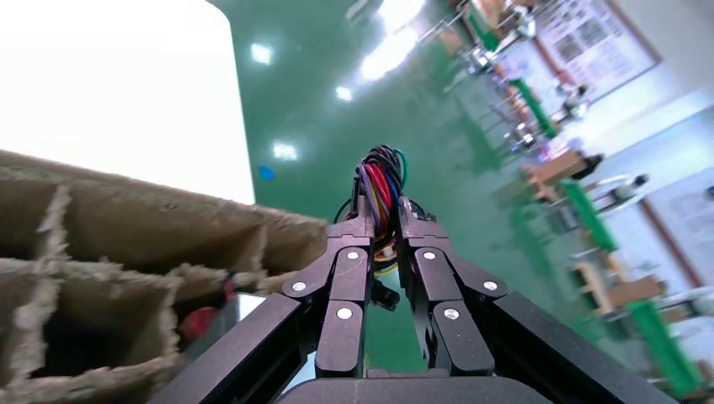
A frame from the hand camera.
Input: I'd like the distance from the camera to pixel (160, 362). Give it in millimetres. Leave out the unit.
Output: 300
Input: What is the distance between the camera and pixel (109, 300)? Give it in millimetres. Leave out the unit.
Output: 314
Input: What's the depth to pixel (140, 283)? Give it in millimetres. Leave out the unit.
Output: 309
